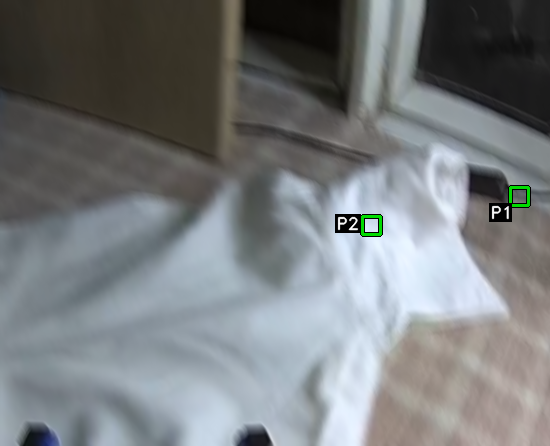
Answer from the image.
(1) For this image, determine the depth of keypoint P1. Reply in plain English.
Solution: I'd say 398 millimetres.
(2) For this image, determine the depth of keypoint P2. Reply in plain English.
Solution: Roughly 304 millimetres.
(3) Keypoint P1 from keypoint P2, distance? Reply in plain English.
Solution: It's about 175 millimetres.
